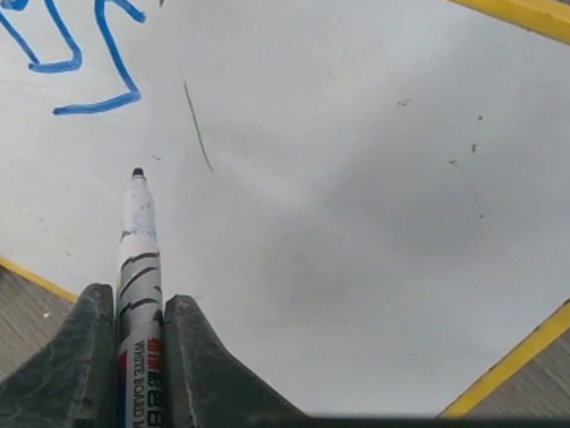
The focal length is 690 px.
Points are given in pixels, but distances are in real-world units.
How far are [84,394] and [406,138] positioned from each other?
12.3cm

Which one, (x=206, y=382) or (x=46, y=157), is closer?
(x=206, y=382)

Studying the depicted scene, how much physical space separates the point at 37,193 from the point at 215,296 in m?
0.08

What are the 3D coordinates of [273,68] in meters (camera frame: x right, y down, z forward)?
(-0.004, -0.038, 0.184)

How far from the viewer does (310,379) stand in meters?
0.28

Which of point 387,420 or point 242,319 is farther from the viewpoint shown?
point 242,319

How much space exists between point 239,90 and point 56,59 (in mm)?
63

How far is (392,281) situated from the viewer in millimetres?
224

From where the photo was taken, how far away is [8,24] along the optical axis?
205mm

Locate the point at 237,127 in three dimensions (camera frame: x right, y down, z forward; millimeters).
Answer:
(-15, -25, 202)

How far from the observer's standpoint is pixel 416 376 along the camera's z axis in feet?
0.83

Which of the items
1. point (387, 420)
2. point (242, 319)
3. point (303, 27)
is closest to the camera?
point (387, 420)

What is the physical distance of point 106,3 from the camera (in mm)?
188

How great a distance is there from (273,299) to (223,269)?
2.1 cm

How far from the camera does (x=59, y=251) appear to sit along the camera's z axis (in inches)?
11.29

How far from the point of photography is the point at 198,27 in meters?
0.18

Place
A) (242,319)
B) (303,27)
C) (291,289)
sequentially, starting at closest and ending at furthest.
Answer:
(303,27), (291,289), (242,319)

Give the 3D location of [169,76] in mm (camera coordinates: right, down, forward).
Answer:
(-34, -40, 198)

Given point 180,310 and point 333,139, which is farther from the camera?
point 333,139

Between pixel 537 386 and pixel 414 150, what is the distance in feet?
0.62

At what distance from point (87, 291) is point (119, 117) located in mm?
92

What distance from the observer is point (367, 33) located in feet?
0.56

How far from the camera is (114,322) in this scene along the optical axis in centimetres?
12.5
